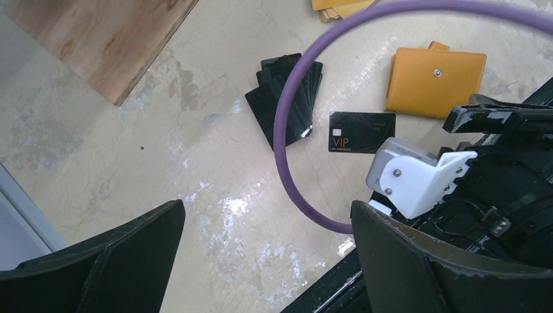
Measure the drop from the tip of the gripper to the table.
About 0.230 m.
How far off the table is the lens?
About 0.377 m.
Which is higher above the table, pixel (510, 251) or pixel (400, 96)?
Pixel (510, 251).
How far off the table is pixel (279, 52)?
About 0.000 m.
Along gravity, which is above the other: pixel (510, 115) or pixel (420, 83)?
Pixel (510, 115).
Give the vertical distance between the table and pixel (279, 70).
About 0.021 m.
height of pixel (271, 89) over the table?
About 0.022 m.
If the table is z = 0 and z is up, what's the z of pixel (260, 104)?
About 0.022 m.
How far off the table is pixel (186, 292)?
About 0.000 m.
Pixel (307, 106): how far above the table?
About 0.020 m.
